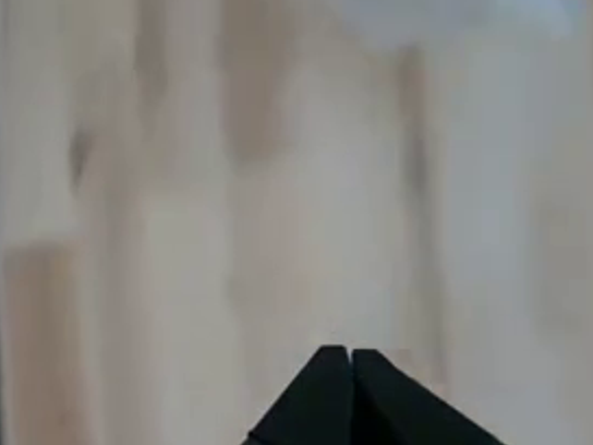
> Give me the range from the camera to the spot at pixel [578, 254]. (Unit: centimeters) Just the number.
31.6
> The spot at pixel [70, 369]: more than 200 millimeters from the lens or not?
Yep
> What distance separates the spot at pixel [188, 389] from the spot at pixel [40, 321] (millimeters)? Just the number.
92
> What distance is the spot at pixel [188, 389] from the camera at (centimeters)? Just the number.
35.2
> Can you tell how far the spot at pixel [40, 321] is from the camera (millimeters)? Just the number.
376
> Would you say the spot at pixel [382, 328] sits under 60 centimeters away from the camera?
Yep
